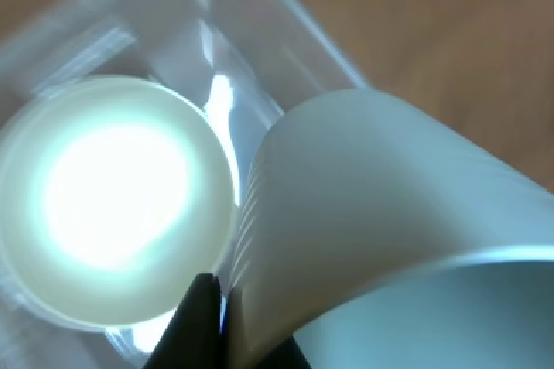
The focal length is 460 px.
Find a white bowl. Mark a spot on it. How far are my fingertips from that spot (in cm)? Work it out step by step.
Where the fingertips would meet: pixel (228, 294), depth ≈ 9.5 cm
White bowl: pixel (106, 208), depth ≈ 37.5 cm
Forward = object depth − fingertip depth = 37.5 − 9.5 = 28.0 cm
Right of the fingertips ≈ -10.2 cm
Down from the fingertips ≈ 2.9 cm
Total distance = √(forward² + right² + down²) = √(28.0² + (-10.2)² + 2.9²) = 29.9 cm
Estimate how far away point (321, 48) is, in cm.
44.7
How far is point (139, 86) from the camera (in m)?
0.33
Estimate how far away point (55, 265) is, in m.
0.34
